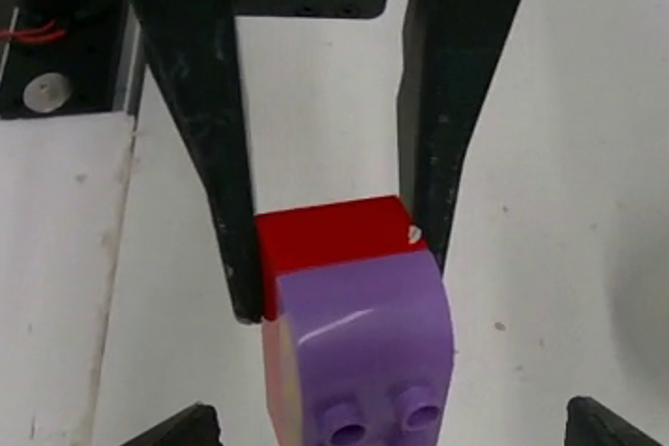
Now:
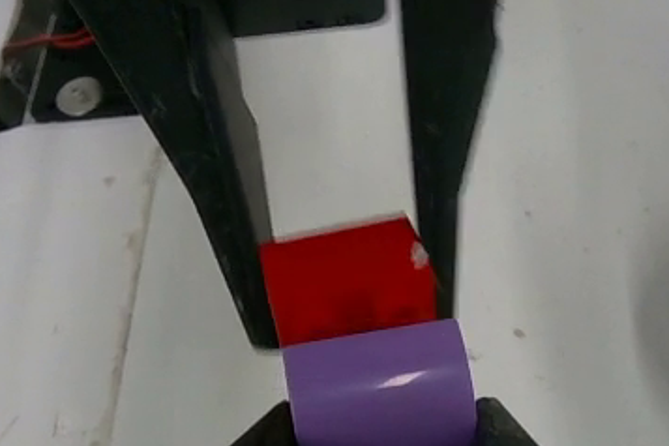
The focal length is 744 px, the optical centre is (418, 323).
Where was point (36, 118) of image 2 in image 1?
[1, 115]
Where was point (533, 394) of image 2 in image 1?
[515, 385]
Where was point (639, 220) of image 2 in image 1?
[613, 214]
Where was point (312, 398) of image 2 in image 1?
moved
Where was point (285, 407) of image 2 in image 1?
on the gripper
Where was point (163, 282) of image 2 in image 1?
[141, 280]
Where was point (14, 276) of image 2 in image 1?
out of view
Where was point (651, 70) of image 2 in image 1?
[620, 68]
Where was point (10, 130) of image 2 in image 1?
out of view
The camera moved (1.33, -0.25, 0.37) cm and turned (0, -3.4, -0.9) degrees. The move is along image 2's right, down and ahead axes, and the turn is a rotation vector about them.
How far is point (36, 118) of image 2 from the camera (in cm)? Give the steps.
Same point in image 1: (1, 115)
Lens distortion: small
Corrected for the turn = (1, 115) rotated by (0, 3.4, 0.9) degrees = (60, 115)
Shift in x = 60 - 36 = 24 px
Pixels from centre = 60 - 418 = -358 px
Depth = (focal length * move right - pixels from centre * move ahead) / shift = (744 * 1.33 - (-358) * 0.37) / 24 = (989.52 - (-132.46)) / 24 = 1121.98 / 24 = 46.7 cm
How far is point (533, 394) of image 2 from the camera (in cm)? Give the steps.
Same point in image 1: (515, 385)
Lens distortion: small
Corrected for the turn = (515, 385) rotated by (0, 3.4, 0.9) degrees = (559, 387)
Shift in x = 559 - 533 = 26 px
Pixels from centre = 559 - 418 = 141 px
Depth = (focal length * move right - pixels from centre * move ahead) / shift = (744 * 1.33 - 141 * 0.37) / 26 = (989.52 - 52.17) / 26 = 937.35 / 26 = 36.1 cm
